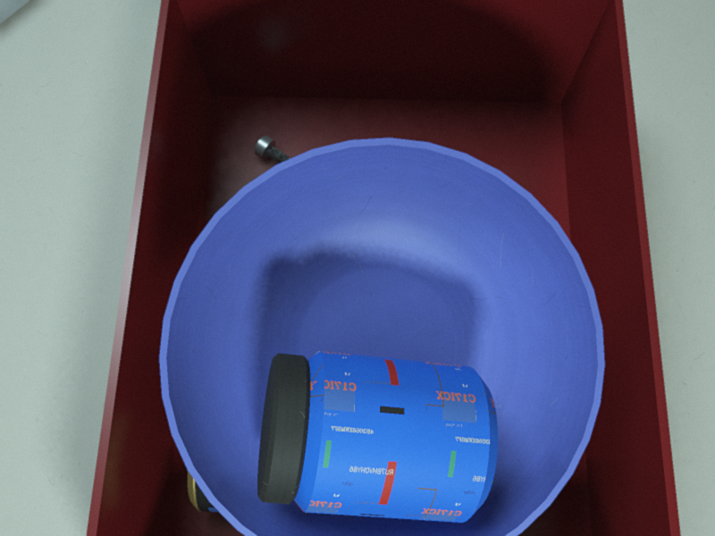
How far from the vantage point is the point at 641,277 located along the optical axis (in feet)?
1.174

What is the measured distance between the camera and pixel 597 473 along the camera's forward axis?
1.371 feet

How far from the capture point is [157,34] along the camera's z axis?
402 millimetres

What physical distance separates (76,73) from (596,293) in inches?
15.64

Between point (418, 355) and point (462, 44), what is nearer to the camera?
point (418, 355)

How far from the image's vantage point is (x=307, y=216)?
350mm

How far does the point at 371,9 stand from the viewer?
1.410 feet

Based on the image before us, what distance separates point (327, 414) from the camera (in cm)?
28.9

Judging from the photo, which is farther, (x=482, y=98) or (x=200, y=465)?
(x=482, y=98)

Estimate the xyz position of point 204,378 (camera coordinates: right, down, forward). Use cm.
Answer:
(-7.2, 5.2, 33.9)

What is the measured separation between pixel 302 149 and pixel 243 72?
6.5cm

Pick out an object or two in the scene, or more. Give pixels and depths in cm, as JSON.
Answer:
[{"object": "bolt", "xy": [269, 150], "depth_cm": 49.8}, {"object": "bowl", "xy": [388, 291], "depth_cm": 36.6}]

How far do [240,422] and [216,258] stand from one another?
3.20 inches

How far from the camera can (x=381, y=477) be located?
0.292m

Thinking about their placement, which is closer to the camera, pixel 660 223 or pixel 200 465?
pixel 200 465

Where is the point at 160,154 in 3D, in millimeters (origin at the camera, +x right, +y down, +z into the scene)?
(-109, -62, 401)

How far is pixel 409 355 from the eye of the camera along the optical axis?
0.368m

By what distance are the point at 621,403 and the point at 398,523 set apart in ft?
0.441
